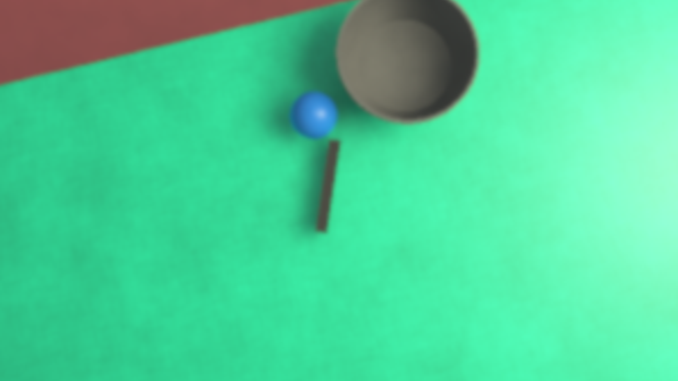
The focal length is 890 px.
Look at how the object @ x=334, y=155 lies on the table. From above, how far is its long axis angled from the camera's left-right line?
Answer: 81°.
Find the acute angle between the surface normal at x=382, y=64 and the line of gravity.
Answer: 0°.
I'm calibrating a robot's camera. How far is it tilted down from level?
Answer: 87°.
